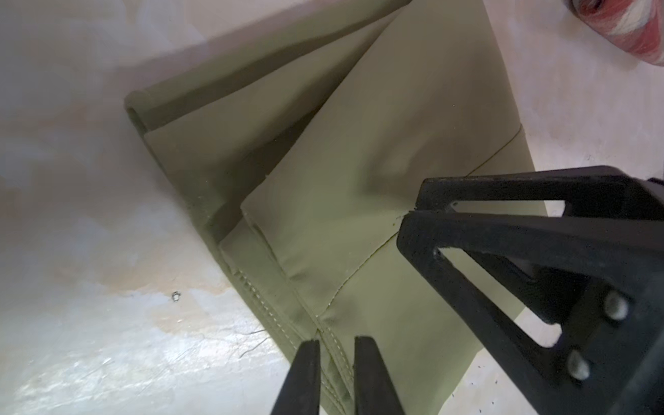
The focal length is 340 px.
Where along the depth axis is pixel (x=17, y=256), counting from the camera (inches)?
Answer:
The depth is 4.5 in.
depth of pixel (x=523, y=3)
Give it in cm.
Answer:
The camera is 26.3 cm from pixel (x=523, y=3).
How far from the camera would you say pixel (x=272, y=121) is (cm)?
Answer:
14.2 cm from the camera.
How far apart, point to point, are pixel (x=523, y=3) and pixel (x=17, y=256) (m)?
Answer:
Somewhere around 0.345 m.
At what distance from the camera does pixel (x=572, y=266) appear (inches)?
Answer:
About 3.9 in.
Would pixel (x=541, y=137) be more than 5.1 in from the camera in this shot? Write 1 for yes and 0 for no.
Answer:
1
